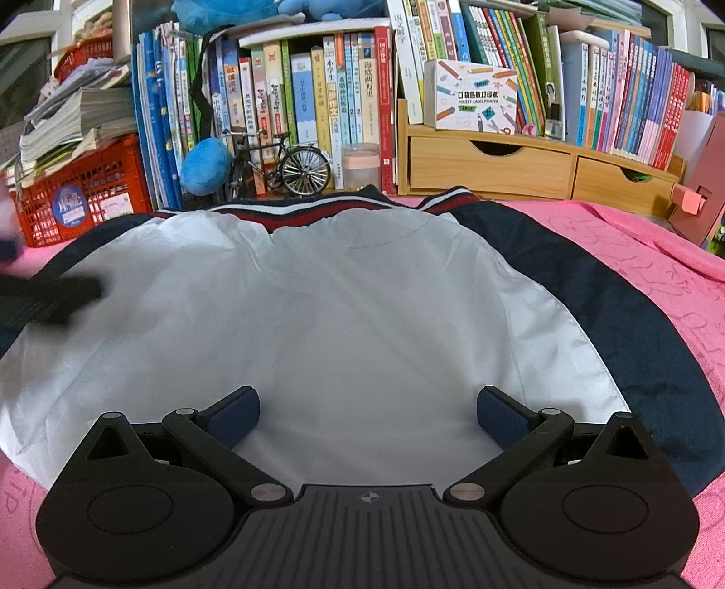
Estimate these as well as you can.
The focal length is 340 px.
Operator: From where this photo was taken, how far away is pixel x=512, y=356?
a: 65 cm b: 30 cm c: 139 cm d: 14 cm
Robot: d
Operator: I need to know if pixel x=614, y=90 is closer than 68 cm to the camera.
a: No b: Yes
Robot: b
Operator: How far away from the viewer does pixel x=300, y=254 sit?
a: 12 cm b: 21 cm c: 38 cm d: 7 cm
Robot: b
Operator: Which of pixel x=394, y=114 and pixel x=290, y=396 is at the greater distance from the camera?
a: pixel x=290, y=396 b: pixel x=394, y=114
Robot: b
